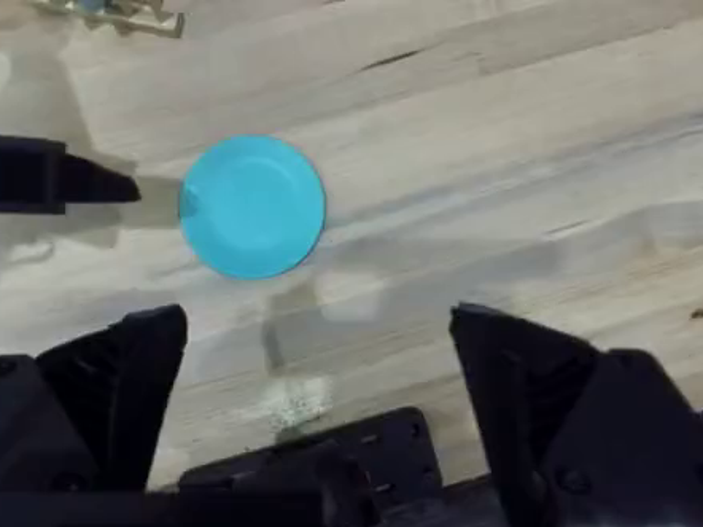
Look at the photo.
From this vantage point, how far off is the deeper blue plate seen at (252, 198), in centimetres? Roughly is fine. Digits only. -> 46
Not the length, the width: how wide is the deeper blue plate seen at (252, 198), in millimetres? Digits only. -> 115
